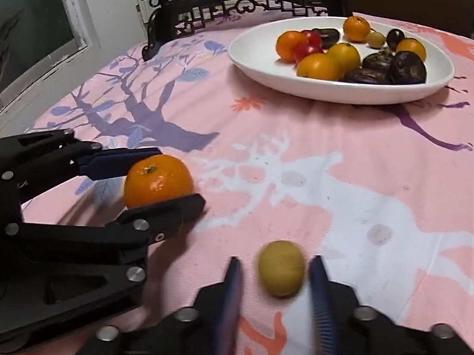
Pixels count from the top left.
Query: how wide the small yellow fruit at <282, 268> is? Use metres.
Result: Approximately 0.022 m.
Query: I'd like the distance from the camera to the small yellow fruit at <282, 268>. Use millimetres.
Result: That's 111 mm.
